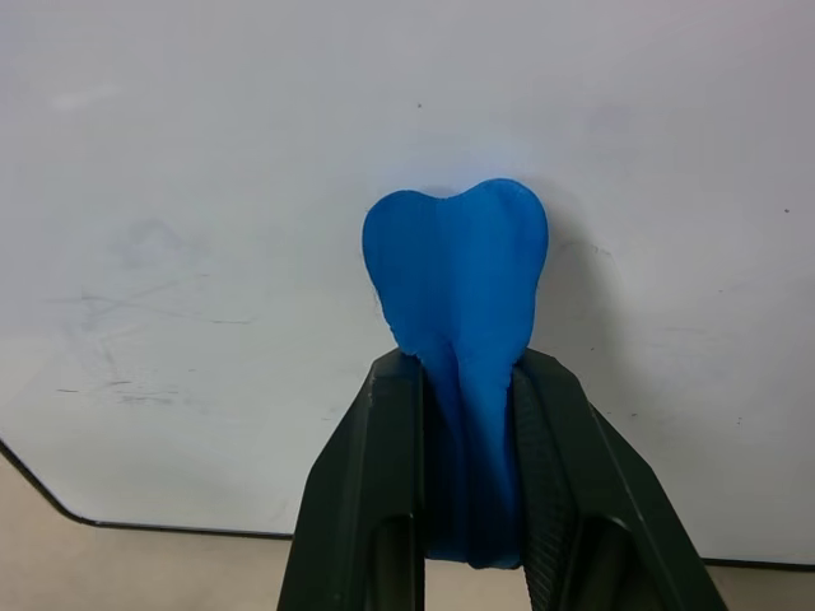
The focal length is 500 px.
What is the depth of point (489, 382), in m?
0.083
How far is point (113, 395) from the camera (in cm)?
14.6
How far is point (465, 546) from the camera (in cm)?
7.7
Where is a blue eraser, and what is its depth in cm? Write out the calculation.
Location: (453, 264)
Edge pixels: (455, 196), (455, 559)
Size in the image = 559 - 196 = 363 px
Real size ~ 6.2 cm
Distance from the camera = focal length * real size / size in the image = 500 * 6.2 / 363 = 8.5 cm
